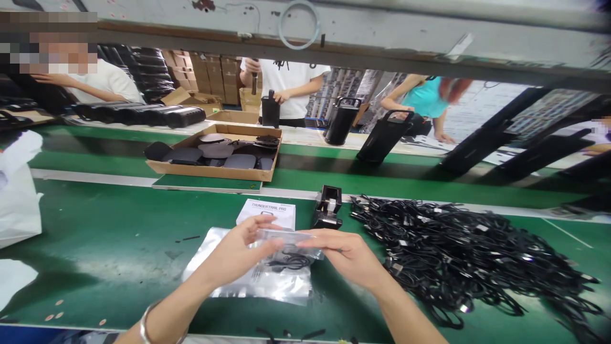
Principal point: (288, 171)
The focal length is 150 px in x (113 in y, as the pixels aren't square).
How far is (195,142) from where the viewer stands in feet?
1.855

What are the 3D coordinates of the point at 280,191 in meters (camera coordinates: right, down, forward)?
(-0.024, 0.082, 0.462)

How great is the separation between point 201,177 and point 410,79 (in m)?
1.207

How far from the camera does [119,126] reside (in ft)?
2.543

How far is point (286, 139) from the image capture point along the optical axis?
811 millimetres

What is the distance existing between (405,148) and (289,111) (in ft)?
2.447

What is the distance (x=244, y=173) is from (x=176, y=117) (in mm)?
695

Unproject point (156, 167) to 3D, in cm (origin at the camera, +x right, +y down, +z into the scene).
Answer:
(-36.5, -1.5, 41.2)

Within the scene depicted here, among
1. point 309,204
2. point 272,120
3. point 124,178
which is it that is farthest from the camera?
point 272,120

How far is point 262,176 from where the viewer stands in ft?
1.407

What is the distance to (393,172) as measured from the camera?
2.478 feet

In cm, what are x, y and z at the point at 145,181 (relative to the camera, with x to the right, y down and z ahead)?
(-42.3, 4.0, 44.1)

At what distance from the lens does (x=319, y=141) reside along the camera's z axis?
32.93 inches

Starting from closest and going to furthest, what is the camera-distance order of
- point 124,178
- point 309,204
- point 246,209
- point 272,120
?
point 246,209 → point 309,204 → point 124,178 → point 272,120

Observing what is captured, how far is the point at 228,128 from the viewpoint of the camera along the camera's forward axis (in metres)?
0.748

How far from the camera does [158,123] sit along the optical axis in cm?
80.4

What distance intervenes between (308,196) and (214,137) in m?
0.525

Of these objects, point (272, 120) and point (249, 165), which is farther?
point (272, 120)

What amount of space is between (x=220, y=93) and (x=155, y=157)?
15.566 ft

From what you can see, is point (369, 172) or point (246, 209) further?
point (369, 172)

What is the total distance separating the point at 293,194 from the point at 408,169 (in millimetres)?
645

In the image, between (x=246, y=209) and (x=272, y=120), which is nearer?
(x=246, y=209)

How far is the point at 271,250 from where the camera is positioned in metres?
0.181
